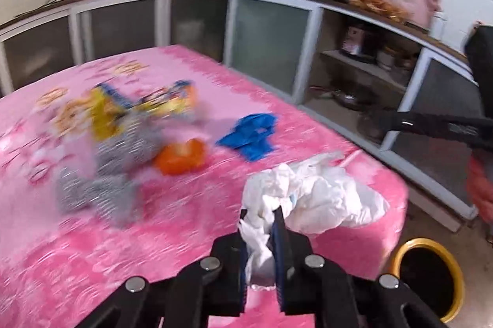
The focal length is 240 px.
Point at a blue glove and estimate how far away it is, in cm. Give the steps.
Location: (251, 133)
Edge pixels: (238, 152), (275, 116)
Size in the image = sqrt((275 - 238)^2 + (152 - 116)^2) = 52 px
Real size ≈ 7.4 cm
Distance from the camera = focal length * real size / size in the image = 240 * 7.4 / 52 = 34.2 cm
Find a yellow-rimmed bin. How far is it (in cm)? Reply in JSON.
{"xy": [428, 279], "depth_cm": 54.5}
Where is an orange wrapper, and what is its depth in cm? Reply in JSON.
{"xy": [181, 157], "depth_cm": 26.6}
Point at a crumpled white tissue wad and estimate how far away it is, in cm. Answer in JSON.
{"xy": [318, 192], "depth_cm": 13.2}
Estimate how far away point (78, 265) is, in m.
0.158
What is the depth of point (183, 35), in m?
1.248
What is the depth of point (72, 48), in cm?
79.0
